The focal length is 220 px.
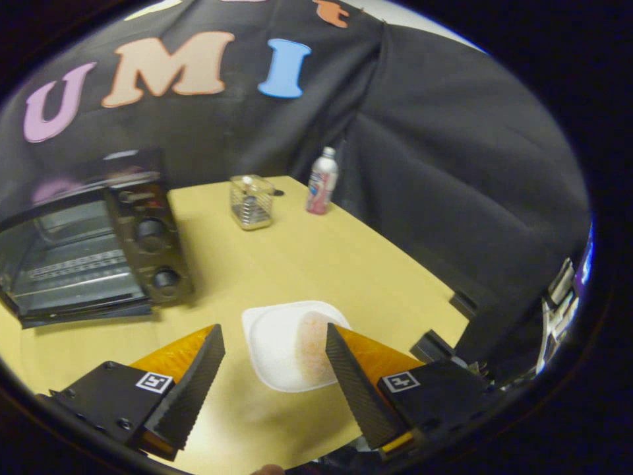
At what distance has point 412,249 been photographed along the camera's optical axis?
0.794 metres

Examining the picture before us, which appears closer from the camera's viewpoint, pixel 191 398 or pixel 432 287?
pixel 191 398

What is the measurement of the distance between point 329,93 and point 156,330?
0.931m

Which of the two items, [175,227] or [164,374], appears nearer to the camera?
[164,374]

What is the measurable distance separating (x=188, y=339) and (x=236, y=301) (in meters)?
0.195

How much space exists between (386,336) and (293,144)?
73.7 centimetres

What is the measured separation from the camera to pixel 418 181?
708mm

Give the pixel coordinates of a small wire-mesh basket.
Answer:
(252,201)

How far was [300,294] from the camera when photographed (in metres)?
0.330

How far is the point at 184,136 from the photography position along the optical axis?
0.488 meters

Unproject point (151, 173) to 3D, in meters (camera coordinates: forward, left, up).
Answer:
(0.153, 0.153, 0.073)

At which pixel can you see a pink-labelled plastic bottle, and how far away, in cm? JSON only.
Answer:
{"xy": [322, 181], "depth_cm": 50.4}

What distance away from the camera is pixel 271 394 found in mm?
177

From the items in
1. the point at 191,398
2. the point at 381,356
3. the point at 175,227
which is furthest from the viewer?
the point at 175,227

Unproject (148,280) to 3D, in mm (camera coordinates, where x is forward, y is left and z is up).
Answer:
(192, 194, -56)

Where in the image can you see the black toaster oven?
(85, 254)

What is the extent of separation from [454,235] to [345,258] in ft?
1.628

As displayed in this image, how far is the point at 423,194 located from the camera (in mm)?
707

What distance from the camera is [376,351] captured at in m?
0.101

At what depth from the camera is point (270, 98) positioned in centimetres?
55.8

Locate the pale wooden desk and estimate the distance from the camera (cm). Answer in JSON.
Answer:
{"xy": [355, 264], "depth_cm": 43.3}
